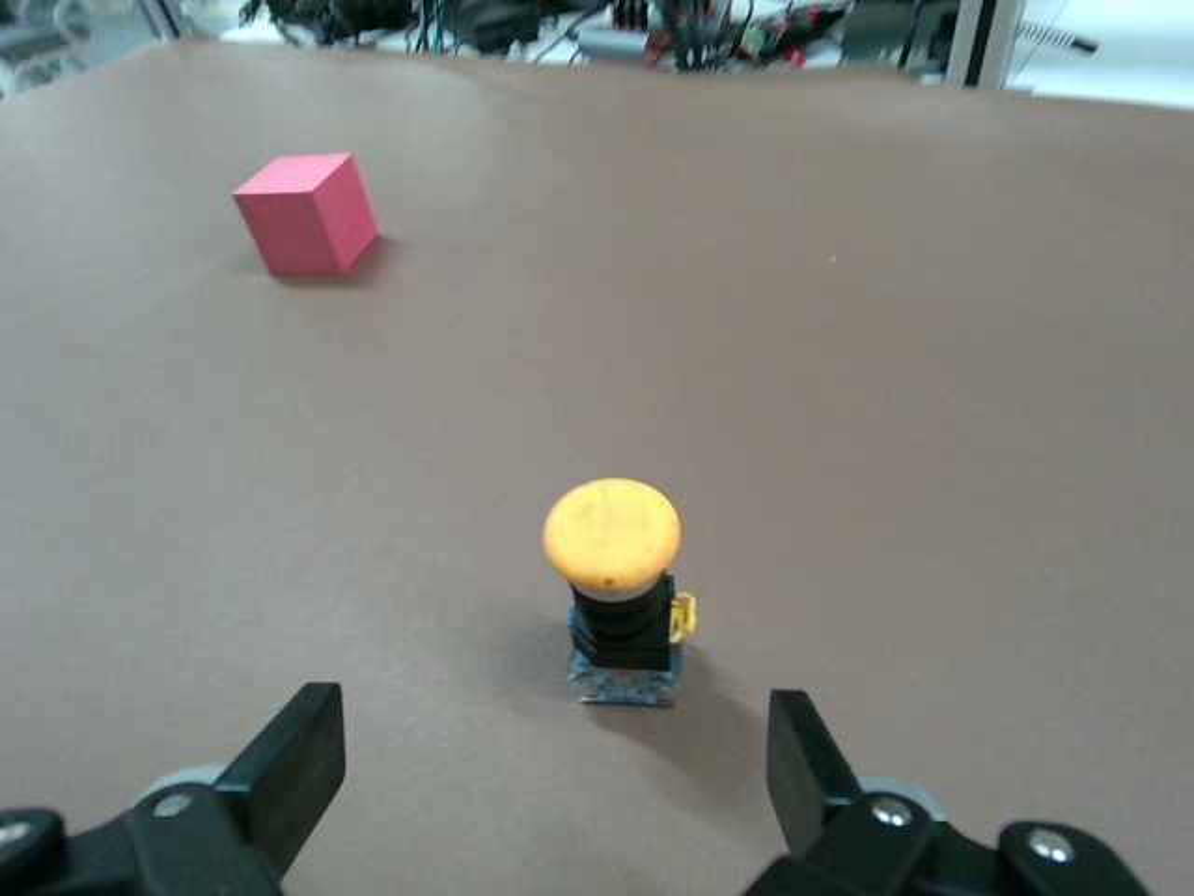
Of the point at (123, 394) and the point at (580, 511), the point at (580, 511) is higher.
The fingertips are 7 cm off the work surface.
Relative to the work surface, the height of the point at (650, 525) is 8 cm.
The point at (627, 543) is 8 cm above the work surface.
